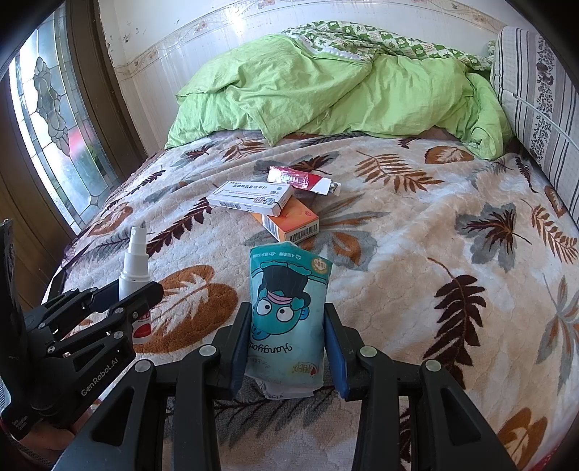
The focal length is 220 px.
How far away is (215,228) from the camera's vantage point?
0.987 ft

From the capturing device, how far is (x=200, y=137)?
0.610 m

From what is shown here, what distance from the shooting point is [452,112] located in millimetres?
367

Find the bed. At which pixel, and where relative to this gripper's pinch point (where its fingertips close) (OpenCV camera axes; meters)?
(416, 254), offset (0.135, -0.032, 0.074)

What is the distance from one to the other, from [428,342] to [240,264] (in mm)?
201

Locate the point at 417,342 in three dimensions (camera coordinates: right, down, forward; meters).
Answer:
(0.104, 0.072, 0.142)

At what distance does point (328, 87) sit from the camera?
420 mm

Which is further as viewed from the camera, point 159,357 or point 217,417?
point 159,357

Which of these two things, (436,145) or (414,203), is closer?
(414,203)

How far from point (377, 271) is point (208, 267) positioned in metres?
0.182

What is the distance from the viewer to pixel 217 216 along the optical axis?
0.314m

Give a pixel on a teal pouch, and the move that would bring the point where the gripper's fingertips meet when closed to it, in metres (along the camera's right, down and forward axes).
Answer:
(288, 319), offset (0.000, -0.004, -0.028)

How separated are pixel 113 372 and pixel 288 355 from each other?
9.6 centimetres

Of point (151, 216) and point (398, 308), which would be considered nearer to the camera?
point (398, 308)

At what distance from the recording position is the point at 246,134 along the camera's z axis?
542 mm

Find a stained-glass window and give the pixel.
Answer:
(54, 120)

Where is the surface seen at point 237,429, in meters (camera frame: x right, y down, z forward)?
(-0.036, 0.131, 0.121)

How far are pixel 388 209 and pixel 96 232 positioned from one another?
23.32 inches

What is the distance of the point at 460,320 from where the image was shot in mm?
141

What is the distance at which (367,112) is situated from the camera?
442mm
